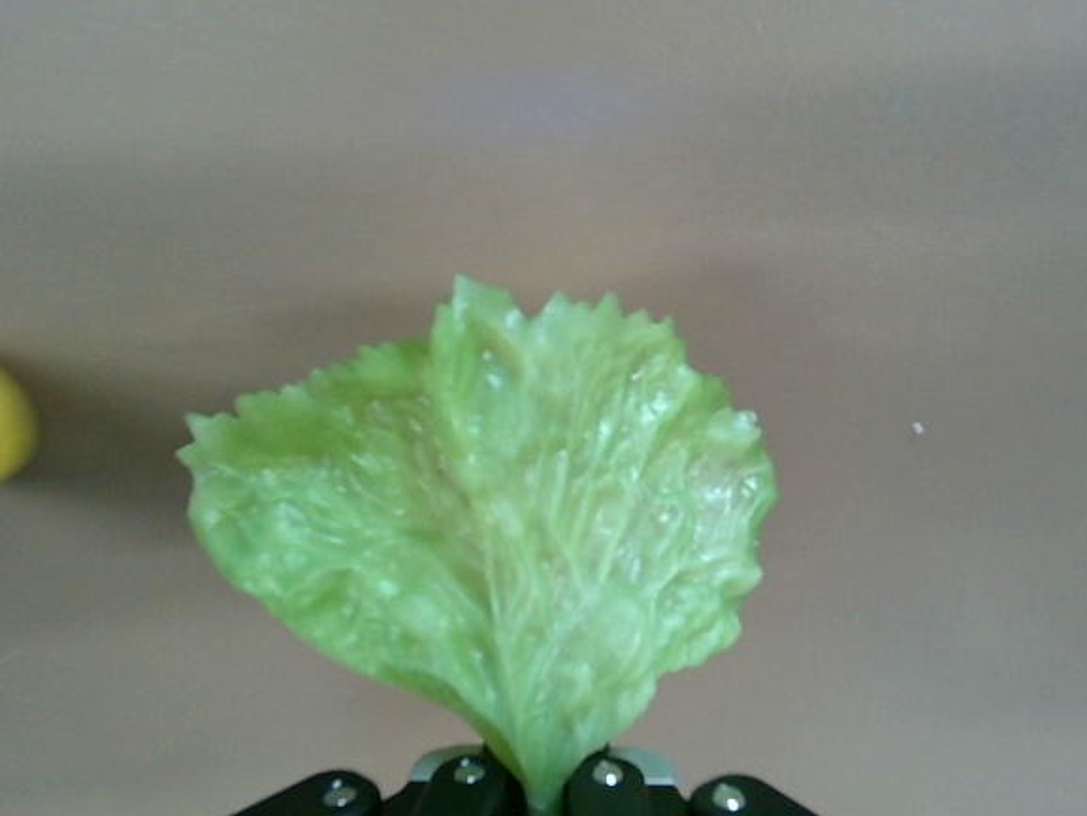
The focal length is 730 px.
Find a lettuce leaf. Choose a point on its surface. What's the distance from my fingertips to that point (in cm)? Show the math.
Where the fingertips would meet: at (559, 720), depth ≈ 16.4 cm
Lettuce leaf: at (503, 513), depth ≈ 12.4 cm
Ahead = object depth − fingertip depth = 12.4 − 16.4 = -4.0 cm
Right of the fingertips ≈ -0.7 cm
Down from the fingertips ≈ -5.0 cm
Total distance = √(ahead² + right² + down²) = √((-4.0)² + (-0.7)² + (-5.0)²) = 6.4 cm
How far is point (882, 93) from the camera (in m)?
0.18
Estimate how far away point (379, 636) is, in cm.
12.3
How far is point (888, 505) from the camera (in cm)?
24.3
